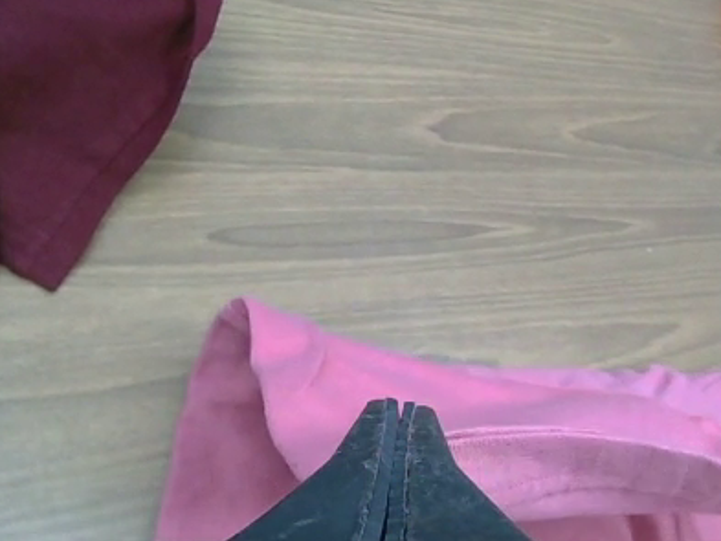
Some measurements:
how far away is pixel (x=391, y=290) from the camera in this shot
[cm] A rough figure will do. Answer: 36
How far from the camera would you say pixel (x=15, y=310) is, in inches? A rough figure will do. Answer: 12
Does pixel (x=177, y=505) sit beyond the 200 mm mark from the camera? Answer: yes
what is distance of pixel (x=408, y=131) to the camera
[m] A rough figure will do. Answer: 0.42
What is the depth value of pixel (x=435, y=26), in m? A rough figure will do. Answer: 0.48
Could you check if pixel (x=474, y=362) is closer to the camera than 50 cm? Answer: yes
